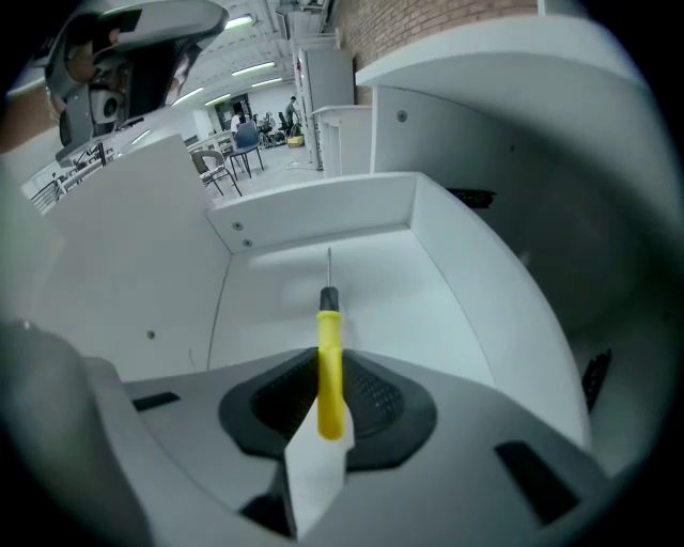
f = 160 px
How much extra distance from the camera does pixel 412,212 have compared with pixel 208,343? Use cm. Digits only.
6.3

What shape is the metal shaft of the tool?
The shaft is thin and straight, like a rod.

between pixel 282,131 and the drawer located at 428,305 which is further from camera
pixel 282,131

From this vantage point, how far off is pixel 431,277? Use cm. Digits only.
18.3

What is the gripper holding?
It is holding a screwdriver with a yellow and black handle.

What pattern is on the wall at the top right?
The wall has a brick pattern.

